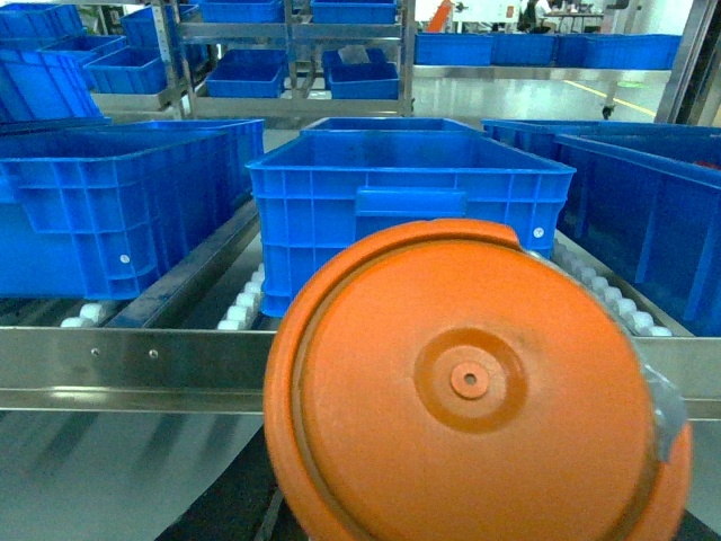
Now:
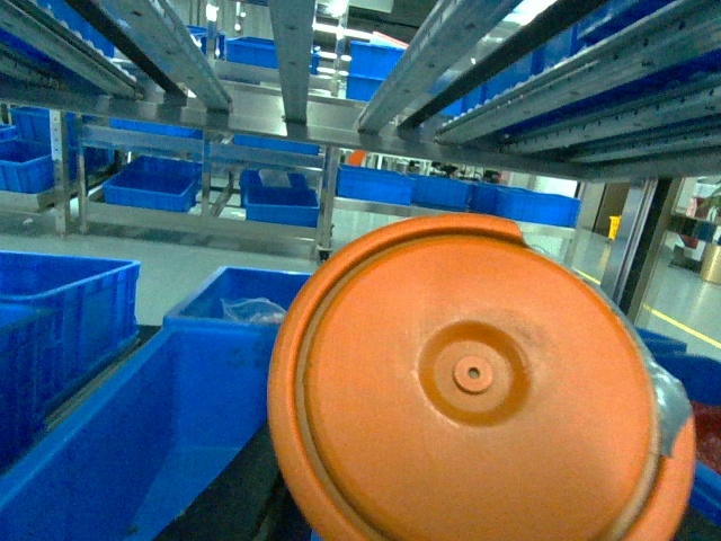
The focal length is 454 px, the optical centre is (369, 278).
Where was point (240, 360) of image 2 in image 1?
[352, 156]
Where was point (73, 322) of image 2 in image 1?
[232, 155]
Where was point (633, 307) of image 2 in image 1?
[692, 116]
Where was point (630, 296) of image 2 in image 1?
[689, 106]
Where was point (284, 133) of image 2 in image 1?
out of view
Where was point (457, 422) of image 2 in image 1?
moved
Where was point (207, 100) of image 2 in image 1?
out of view
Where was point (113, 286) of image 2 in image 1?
[249, 135]
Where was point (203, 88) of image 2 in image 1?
out of view
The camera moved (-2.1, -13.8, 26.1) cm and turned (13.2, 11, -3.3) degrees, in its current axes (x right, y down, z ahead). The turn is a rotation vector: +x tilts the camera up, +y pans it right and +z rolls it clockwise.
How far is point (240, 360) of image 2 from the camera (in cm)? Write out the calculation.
Same point in image 1: (352, 156)
Lens distortion: small
Without the rotation = (352, 156) rotated by (-13.2, -11, 3.3) degrees = (269, 259)
Disparity in y = 259 − 360 = -101 px
Pixels from centre = 259 − 278 = -19 px
Depth = (focal length × move down − pixels from centre × move ahead) / disparity = (454 × (-13.8) − (-19) × 26.1) / (-101) = (-6265.2 − (-495.9)) / (-101) = -5769.3 / (-101) = 57.1 cm
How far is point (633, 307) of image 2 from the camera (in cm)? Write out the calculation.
Same point in image 1: (692, 116)
Lens distortion: small
Without the rotation = (692, 116) rotated by (-13.2, -11, 3.3) degrees = (569, 251)
Disparity in x = 569 − 633 = -64 px
Pixels from centre = 569 − 369 = 200 px
Depth = (focal length × move right − pixels from centre × move ahead) / disparity = (454 × (-2.1) − 200 × 26.1) / (-64) = (-953.4 − 5220) / (-64) = -6173.4 / (-64) = 96.5 cm
